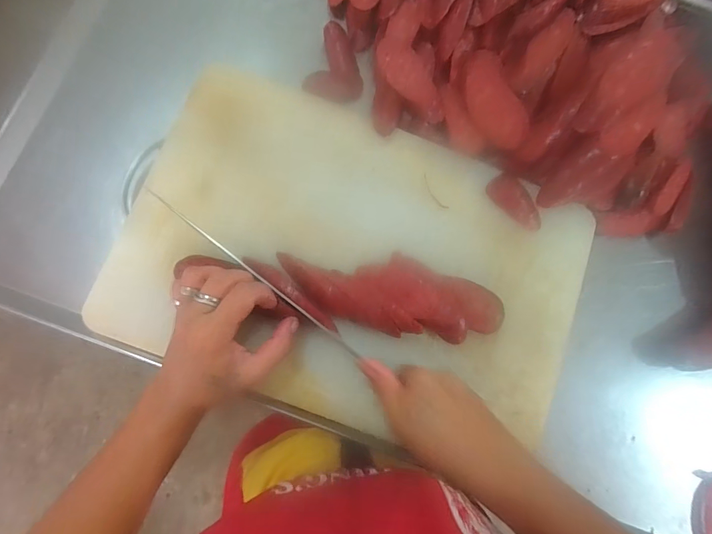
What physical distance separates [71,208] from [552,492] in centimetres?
48.0

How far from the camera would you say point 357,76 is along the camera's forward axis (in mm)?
443

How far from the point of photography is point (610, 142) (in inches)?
15.01

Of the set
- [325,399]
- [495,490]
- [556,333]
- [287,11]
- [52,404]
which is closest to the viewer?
[495,490]

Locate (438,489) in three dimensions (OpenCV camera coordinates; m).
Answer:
(0.052, 0.141, 0.243)

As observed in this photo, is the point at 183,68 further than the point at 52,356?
No

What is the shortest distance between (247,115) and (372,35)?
0.180 metres

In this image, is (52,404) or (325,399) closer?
(325,399)

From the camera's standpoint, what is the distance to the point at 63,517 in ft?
0.846

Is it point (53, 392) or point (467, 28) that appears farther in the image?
point (53, 392)

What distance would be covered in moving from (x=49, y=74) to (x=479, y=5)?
43.8 centimetres

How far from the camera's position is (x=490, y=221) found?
0.408 metres

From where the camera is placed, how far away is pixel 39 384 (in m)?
1.105

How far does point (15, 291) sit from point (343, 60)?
0.415 m

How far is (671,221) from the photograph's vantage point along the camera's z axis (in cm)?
43.4

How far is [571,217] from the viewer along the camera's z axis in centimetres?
41.9

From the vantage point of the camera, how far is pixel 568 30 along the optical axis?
0.380 metres

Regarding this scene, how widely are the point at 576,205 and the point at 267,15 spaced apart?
40.0 cm

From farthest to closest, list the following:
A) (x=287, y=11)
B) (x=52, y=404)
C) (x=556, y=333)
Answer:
(x=52, y=404) → (x=287, y=11) → (x=556, y=333)

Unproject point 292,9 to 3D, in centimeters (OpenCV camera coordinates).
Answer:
(-7.4, -29.8, 46.2)

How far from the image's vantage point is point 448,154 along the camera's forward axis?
415mm

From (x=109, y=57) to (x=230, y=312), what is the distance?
324mm

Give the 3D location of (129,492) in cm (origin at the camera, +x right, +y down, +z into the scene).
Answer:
(-16.8, 16.8, 27.5)
